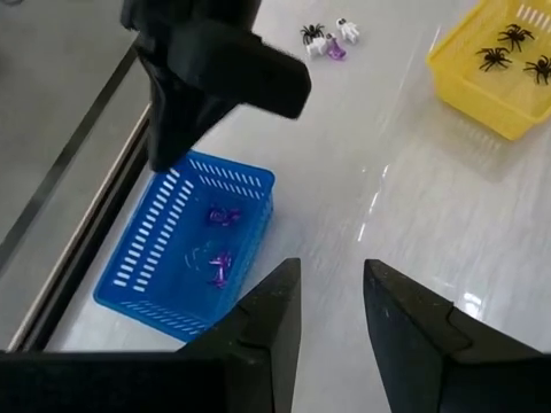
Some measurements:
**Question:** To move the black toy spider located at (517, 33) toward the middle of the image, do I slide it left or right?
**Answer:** left

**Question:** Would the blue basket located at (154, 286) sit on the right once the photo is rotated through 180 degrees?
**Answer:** yes

